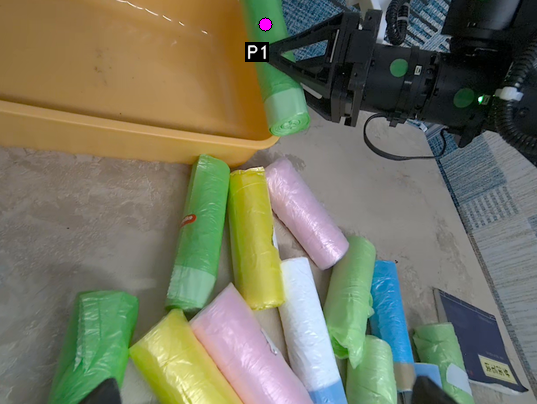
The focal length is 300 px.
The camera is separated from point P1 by 30.3 cm.
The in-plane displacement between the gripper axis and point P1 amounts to 0.2 cm left and 11.8 cm up.
